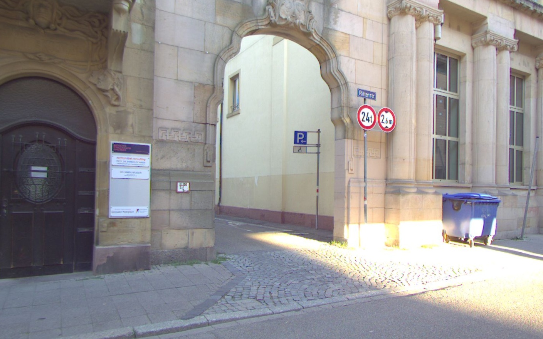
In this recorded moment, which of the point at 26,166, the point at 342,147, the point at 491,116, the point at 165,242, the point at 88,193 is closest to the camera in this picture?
the point at 26,166

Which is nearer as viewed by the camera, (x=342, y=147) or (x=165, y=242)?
(x=165, y=242)

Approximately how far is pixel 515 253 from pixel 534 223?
5.39 m

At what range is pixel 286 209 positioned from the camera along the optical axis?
13655mm

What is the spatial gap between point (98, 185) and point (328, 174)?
284 inches

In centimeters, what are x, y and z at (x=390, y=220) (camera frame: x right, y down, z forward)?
(295, 123, 934)

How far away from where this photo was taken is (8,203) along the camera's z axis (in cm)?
572

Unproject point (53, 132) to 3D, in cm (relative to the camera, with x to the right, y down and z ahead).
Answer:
(-345, -56, 604)

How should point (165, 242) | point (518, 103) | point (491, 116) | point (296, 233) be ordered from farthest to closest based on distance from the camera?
point (518, 103) → point (491, 116) → point (296, 233) → point (165, 242)

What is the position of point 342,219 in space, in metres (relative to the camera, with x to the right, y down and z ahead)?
(1.70, 1.15, 9.10)

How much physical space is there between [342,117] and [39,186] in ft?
21.2

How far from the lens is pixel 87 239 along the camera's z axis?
615 cm

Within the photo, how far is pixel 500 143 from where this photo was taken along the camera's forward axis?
11.7 metres

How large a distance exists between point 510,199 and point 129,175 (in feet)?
36.8

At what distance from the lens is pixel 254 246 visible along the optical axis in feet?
27.1

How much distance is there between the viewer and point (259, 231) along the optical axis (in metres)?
10.7

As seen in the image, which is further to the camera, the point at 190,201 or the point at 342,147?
the point at 342,147

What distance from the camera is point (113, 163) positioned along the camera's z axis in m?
6.16

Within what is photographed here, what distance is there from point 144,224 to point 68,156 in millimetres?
1592

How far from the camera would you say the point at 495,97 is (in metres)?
11.8

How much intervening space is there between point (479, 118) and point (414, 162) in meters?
3.28

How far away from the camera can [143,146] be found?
6.43 metres

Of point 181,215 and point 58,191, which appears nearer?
point 58,191
